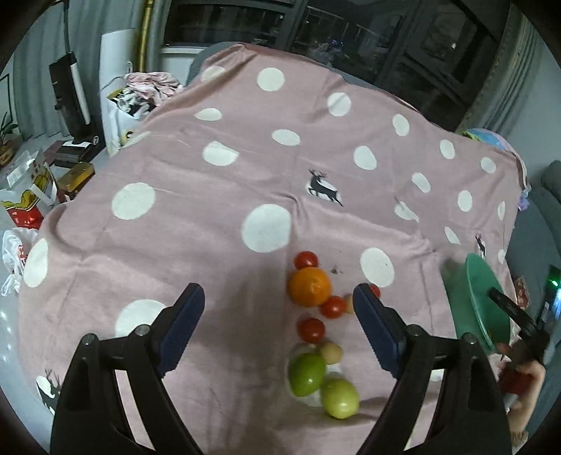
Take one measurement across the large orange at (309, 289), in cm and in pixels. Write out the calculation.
True size ≈ 4.2 cm
Edges: (304, 268), (314, 306)
Size in pixels = √((314 − 304)² + (306 − 268)²) = 39 px
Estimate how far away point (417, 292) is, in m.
0.282
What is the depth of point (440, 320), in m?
0.238
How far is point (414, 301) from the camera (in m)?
0.272
